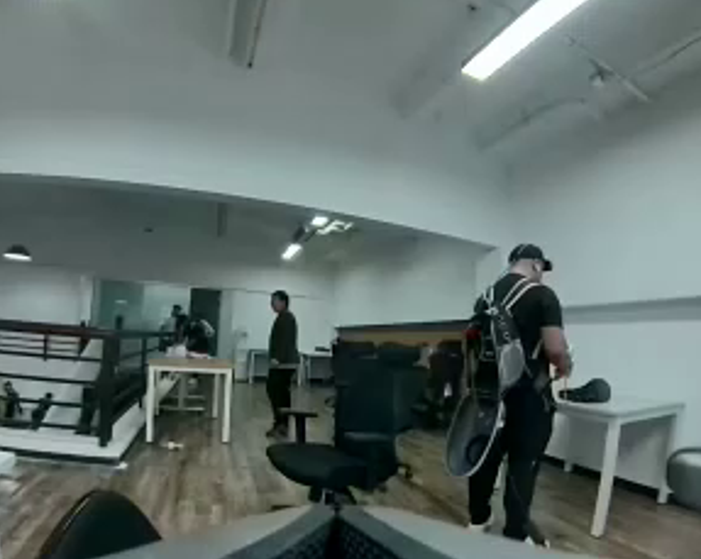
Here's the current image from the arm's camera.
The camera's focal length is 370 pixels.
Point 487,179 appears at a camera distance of 391 centimetres.
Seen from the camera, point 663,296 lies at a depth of 233 centimetres.
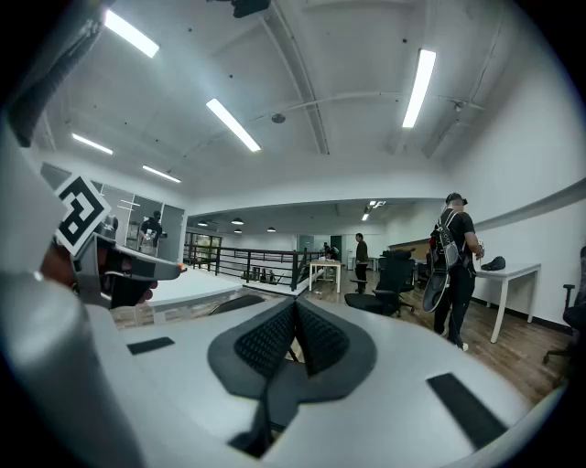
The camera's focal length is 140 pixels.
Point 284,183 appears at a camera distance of 349 centimetres.
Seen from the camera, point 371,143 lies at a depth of 267 centimetres.
